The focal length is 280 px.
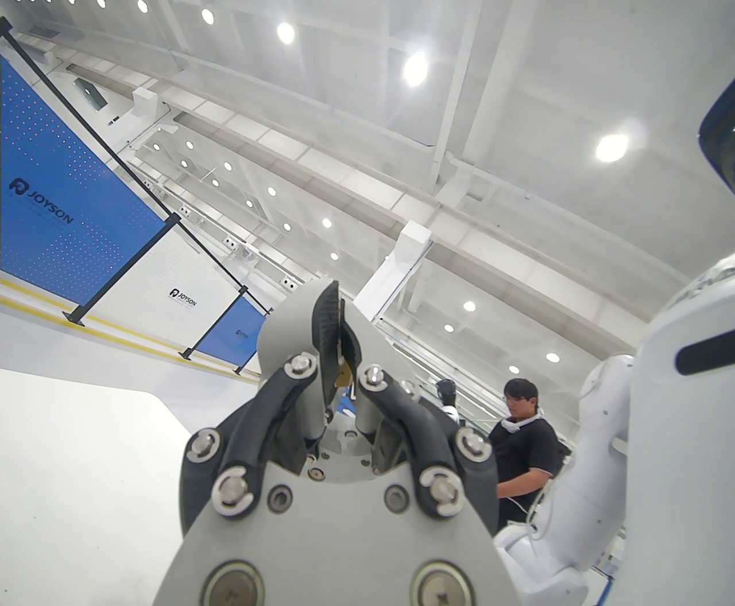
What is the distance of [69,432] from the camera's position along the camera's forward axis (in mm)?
374

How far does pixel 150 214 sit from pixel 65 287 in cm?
78.5

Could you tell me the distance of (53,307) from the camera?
1.80 m

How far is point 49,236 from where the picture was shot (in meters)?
1.58

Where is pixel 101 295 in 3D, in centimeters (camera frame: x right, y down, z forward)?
(-194.2, -8.8, 207.4)

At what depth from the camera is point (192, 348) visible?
3319mm

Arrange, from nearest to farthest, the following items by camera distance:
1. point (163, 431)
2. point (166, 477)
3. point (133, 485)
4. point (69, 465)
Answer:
point (69, 465) < point (133, 485) < point (166, 477) < point (163, 431)

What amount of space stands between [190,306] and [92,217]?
133.6 cm

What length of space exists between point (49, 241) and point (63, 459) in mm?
2072

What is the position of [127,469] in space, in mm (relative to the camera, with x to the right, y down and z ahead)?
(-343, 254, 402)

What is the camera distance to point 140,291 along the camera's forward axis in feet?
7.70

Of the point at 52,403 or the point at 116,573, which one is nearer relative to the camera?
the point at 116,573

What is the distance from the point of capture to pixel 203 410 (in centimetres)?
244.2

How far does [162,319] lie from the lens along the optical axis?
8.911 ft

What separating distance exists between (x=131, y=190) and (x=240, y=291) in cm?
175.0

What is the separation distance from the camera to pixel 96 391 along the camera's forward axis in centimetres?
50.6

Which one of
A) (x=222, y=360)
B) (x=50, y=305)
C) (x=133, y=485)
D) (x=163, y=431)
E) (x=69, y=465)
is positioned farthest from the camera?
(x=222, y=360)

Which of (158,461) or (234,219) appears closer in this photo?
(158,461)

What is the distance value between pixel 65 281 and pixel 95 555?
2.35 metres

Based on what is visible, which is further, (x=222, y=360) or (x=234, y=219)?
(x=234, y=219)

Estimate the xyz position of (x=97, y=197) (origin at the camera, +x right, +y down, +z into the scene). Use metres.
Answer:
(-1.652, -0.720, 1.704)

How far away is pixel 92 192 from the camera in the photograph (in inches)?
65.58

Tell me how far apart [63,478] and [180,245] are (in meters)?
2.54
